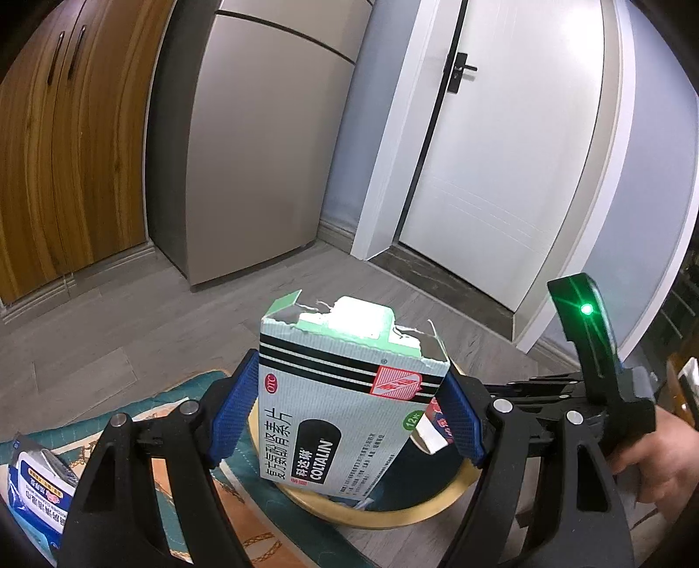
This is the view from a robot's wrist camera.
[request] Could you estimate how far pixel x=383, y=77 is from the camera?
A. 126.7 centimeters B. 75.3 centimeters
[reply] B
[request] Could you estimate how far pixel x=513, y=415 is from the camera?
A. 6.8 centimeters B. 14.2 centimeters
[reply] A
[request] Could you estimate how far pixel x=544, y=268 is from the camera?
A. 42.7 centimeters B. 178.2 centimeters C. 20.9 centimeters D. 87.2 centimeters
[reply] D
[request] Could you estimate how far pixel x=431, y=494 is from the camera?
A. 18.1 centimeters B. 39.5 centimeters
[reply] A
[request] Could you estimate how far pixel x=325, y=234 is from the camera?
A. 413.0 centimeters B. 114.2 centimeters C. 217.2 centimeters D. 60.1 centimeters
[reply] B
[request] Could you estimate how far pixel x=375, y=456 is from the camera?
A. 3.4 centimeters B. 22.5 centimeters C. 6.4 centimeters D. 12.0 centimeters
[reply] D
